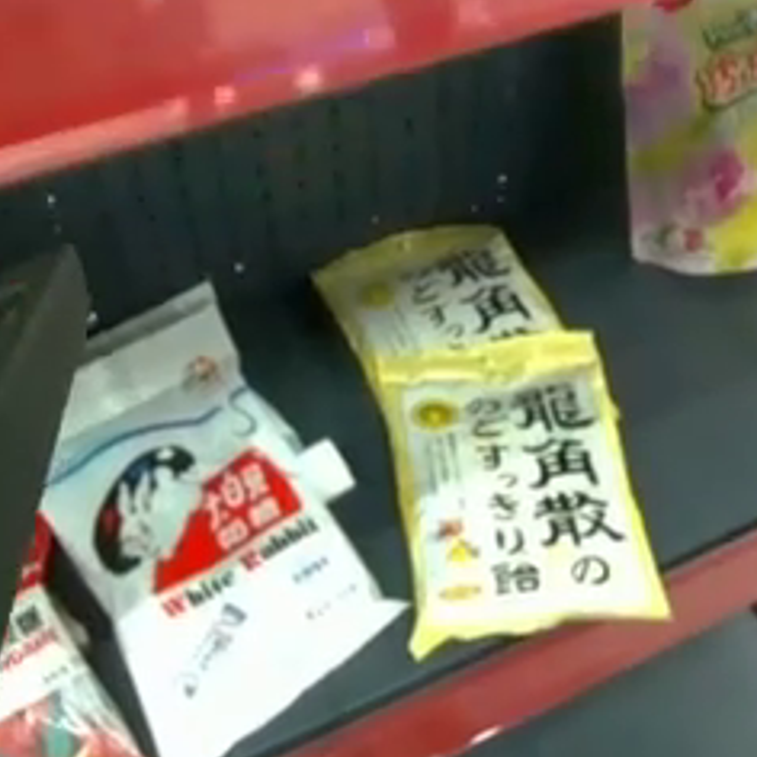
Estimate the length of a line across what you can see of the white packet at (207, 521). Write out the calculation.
True size ≈ 12.3 cm
Endpoints: (93, 592), (303, 463)
Size in pixels = √((303 − 93)² + (592 − 463)²) = 246 px
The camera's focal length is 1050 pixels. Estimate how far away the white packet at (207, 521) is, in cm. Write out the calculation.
Depth = focal length × true size / size in pixels = 1050 × 12.3 / 246 = 52.5 cm
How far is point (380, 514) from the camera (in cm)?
57.5
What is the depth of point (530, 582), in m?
0.530
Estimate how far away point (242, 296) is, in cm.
68.7
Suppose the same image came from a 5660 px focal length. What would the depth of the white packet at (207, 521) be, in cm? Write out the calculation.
Depth = focal length × true size / size in pixels = 5660 × 12.3 / 246 = 283.0 cm
